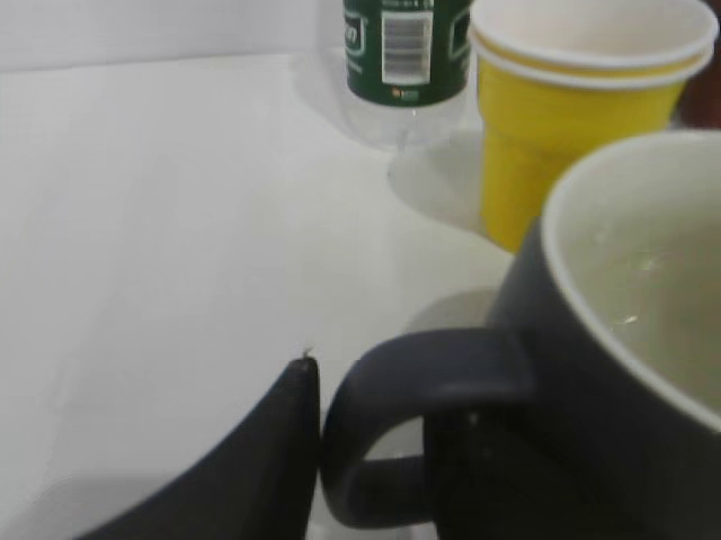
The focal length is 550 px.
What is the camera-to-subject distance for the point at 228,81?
32.4 cm

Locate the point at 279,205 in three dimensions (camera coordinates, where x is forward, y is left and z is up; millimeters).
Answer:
(234, 34, 20)

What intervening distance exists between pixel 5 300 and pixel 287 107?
16.3 cm

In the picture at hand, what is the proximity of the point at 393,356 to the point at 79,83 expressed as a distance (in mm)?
313

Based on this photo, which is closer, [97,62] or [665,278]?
[665,278]

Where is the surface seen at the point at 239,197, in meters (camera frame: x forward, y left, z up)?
(0.240, 0.052, 0.023)

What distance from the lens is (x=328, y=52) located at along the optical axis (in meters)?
0.351

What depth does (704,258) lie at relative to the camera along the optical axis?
12.1 cm

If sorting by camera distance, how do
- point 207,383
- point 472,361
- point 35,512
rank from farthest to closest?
point 207,383
point 35,512
point 472,361

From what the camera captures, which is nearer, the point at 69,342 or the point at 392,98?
the point at 69,342

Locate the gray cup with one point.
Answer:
(586, 371)

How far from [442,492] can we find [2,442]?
12.8 cm

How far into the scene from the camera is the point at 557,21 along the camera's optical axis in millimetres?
199

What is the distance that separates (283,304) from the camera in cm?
19.2

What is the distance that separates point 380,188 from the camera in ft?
0.789

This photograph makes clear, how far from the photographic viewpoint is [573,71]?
14.9 centimetres

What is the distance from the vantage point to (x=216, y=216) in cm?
23.0

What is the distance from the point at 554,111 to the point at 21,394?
0.179 metres
